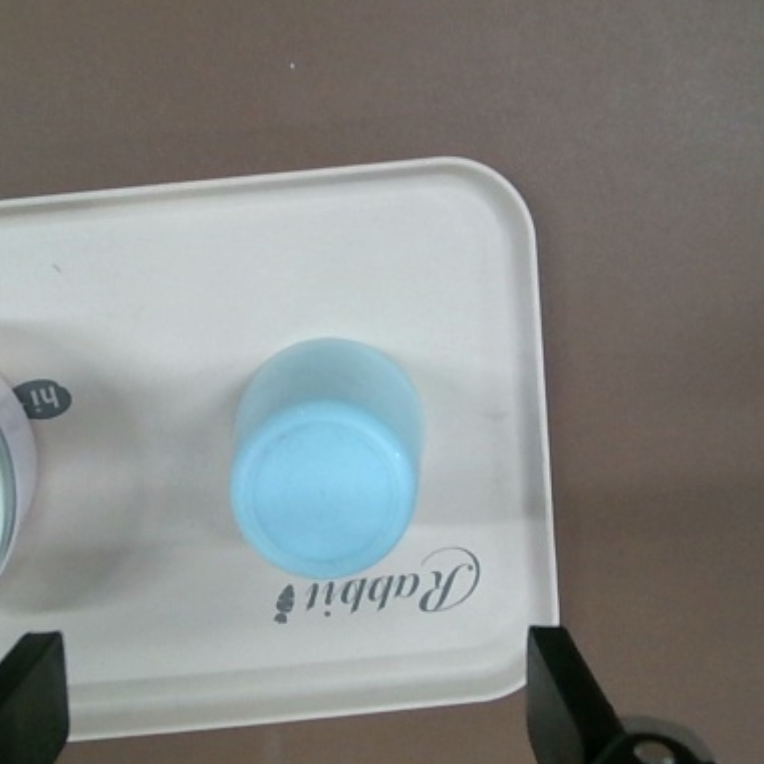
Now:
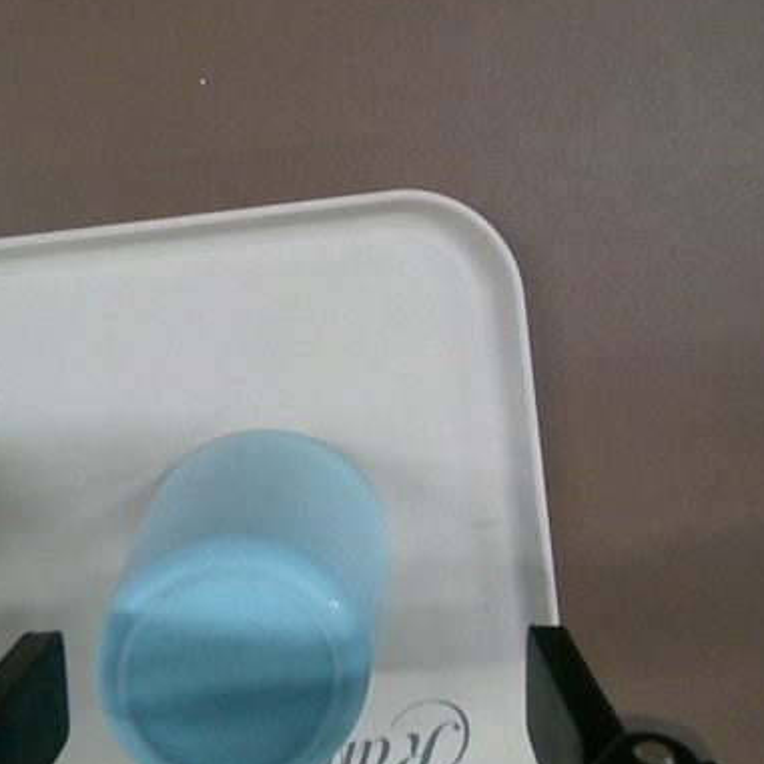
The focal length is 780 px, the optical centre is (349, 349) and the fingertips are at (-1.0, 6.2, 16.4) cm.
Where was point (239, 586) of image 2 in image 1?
[330, 434]
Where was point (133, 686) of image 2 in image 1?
[257, 496]
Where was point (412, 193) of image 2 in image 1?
[452, 159]
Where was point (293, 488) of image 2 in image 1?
[360, 375]
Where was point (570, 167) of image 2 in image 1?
[577, 140]
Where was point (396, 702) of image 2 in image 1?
[425, 547]
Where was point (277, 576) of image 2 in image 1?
[356, 428]
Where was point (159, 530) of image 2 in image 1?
[268, 400]
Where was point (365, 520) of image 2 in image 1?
[410, 404]
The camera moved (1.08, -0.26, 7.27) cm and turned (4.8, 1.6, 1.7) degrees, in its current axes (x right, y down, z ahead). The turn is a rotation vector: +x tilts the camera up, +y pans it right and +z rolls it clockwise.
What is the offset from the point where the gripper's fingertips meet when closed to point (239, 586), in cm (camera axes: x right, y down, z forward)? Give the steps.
Same point in image 1: (330, 434)
Lens distortion: small
Corrected for the turn = (330, 434) rotated by (-4.8, -1.6, -1.7) degrees = (311, 502)
Disparity in y = 502 - 586 = -84 px
Pixels from centre = 502 - 349 = 153 px
Depth = (focal length × move down - pixels from centre × move ahead) / disparity = (780 × (-0.26) - 153 × 7.27) / (-84) = (-202.8 - 1112.31) / (-84) = -1315.11 / (-84) = 15.7 cm
Right of the camera = (x - centre x) × depth / focal length = (239 - 349) × 15.7 / 780 = -2.2 cm
Down from the camera = (y - centre y) × depth / focal length = (586 - 349) × 15.7 / 780 = 4.8 cm
Offset = (right, down, depth) - fingertips = (-2.2, 4.8, 15.7) - (-1.0, 6.2, 16.4) = (-1.2, -1.4, -0.7) cm
Between the fingers? maybe
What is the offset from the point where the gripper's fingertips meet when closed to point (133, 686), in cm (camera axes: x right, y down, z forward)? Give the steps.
Same point in image 1: (257, 496)
Lens distortion: small
Corrected for the turn = (257, 496) rotated by (-4.8, -1.6, -1.7) degrees = (238, 569)
Disparity in y = 569 - 686 = -117 px
Pixels from centre = 569 - 349 = 220 px
Depth = (focal length × move down - pixels from centre × move ahead) / disparity = (780 × (-0.26) - 220 × 7.27) / (-117) = (-202.8 - 1599.4) / (-117) = -1802.2 / (-117) = 15.4 cm
Right of the camera = (x - centre x) × depth / focal length = (133 - 349) × 15.4 / 780 = -4.3 cm
Down from the camera = (y - centre y) × depth / focal length = (686 - 349) × 15.4 / 780 = 6.7 cm
Offset = (right, down, depth) - fingertips = (-4.3, 6.7, 15.4) - (-1.0, 6.2, 16.4) = (-3.3, 0.5, -1.0) cm
Between the fingers? maybe
